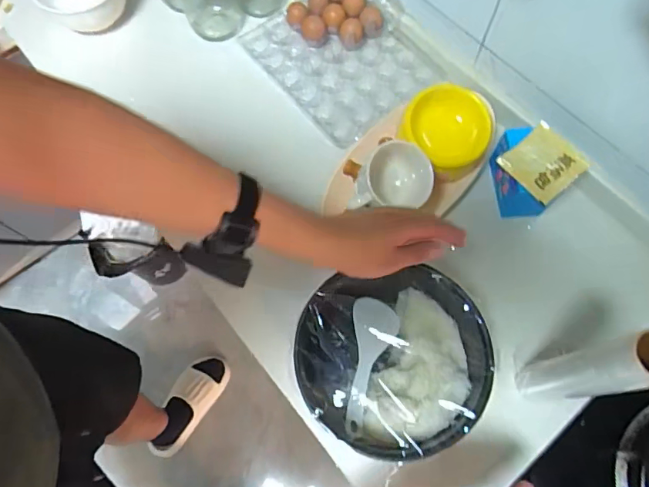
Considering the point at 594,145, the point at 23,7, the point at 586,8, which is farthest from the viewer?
the point at 23,7

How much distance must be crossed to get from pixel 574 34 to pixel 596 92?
0.09 metres

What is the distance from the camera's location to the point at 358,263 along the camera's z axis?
0.46 meters

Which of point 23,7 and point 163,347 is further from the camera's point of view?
point 163,347

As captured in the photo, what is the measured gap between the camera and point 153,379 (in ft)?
4.53

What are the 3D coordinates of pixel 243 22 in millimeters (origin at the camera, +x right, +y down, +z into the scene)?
(-147, -400, 829)

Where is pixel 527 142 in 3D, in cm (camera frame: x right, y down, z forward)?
(28.2, -14.0, 63.7)

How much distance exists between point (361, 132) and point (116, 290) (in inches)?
42.37

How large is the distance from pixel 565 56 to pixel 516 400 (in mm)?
472

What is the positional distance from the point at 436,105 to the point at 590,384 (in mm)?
407

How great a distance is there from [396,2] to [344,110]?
0.21 meters

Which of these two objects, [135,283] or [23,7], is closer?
[23,7]

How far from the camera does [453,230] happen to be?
1.699ft

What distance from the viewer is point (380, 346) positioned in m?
0.60

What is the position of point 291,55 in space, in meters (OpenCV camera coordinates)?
(-0.056, -0.324, 0.790)

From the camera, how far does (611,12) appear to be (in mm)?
550

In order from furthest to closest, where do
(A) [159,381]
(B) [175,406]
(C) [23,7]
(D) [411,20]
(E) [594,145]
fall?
(A) [159,381], (B) [175,406], (C) [23,7], (D) [411,20], (E) [594,145]

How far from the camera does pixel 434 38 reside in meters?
0.77

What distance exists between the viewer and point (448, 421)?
50.8 cm

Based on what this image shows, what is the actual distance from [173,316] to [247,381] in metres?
0.31

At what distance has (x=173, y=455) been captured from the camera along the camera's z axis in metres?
1.26

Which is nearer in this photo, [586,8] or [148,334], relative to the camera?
[586,8]

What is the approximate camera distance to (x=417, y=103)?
657 millimetres
